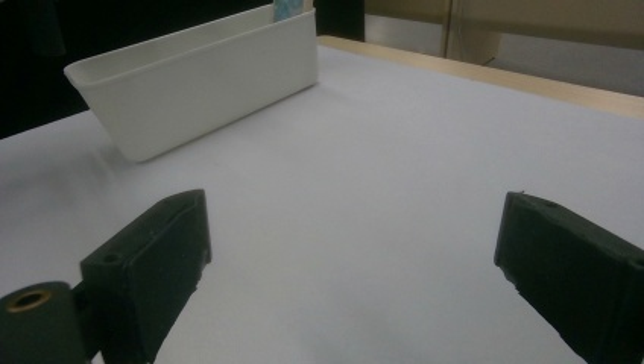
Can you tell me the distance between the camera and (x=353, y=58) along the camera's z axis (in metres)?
0.520

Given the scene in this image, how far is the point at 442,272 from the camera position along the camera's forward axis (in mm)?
214

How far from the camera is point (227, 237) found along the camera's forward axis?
10.29 inches

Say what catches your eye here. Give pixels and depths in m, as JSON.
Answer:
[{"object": "bin", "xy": [205, 75], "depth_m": 0.352}]

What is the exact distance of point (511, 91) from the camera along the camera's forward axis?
38.3cm

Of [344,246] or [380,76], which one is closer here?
[344,246]

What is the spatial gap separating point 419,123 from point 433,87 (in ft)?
0.302

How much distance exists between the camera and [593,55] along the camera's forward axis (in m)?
1.940

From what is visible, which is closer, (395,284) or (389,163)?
(395,284)

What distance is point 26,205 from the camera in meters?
0.328

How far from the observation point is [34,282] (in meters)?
0.250

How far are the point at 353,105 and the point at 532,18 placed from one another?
149.9 centimetres

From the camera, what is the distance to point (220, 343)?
0.643 ft

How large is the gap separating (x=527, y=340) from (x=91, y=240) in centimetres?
32.4

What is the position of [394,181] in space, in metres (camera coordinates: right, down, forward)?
(0.063, 0.000, 0.289)

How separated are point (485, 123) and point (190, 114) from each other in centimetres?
31.4

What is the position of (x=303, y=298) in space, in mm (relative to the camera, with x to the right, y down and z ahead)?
(-12, 75, 212)
